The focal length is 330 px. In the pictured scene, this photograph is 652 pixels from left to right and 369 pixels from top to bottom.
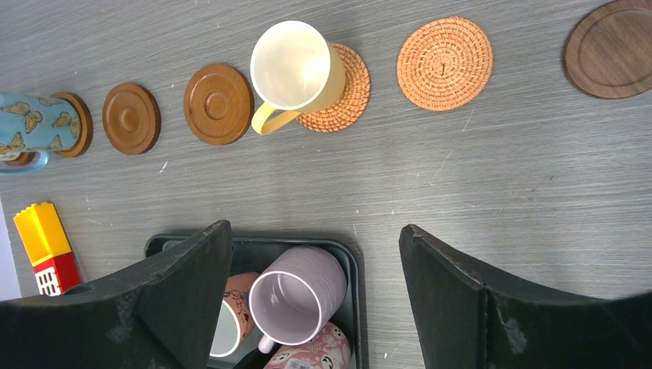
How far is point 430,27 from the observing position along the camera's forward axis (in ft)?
1.191

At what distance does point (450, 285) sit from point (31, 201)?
2.630 feet

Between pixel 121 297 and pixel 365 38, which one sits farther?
pixel 365 38

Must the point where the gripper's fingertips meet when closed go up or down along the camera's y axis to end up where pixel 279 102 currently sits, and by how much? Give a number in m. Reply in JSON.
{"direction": "up", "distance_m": 0.103}

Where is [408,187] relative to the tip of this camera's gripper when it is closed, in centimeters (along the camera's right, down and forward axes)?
(10.7, -1.9, 24.9)

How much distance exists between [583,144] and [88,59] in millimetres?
696

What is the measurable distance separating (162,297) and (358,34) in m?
0.383

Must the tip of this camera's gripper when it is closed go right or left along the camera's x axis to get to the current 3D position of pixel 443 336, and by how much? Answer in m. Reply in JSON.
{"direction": "right", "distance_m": 0.039}

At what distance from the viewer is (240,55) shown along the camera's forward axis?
0.446 metres

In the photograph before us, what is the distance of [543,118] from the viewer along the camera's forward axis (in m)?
0.344

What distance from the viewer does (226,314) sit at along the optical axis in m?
0.390

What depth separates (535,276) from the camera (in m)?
0.365

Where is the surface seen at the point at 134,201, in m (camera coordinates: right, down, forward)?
(-0.307, 0.020, 0.543)

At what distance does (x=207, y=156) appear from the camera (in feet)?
1.591

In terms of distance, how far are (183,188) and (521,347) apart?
51.2cm

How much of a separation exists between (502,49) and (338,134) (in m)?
0.199

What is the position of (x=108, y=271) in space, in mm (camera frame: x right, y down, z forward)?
(-381, 148, 587)

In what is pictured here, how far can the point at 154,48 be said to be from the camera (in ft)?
1.610

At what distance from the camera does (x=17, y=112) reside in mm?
461

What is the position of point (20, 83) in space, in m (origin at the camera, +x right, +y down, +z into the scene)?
(-0.545, -0.190, 0.595)

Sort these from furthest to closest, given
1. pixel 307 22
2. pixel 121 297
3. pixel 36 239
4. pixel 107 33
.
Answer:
pixel 36 239, pixel 107 33, pixel 307 22, pixel 121 297

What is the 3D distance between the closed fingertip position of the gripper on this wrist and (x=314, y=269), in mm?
254

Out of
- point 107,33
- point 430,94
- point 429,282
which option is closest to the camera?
point 429,282

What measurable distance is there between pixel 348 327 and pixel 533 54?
0.387 m

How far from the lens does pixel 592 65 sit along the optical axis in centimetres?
31.9

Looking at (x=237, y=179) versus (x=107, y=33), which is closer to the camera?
(x=237, y=179)

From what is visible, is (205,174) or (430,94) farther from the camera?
(205,174)
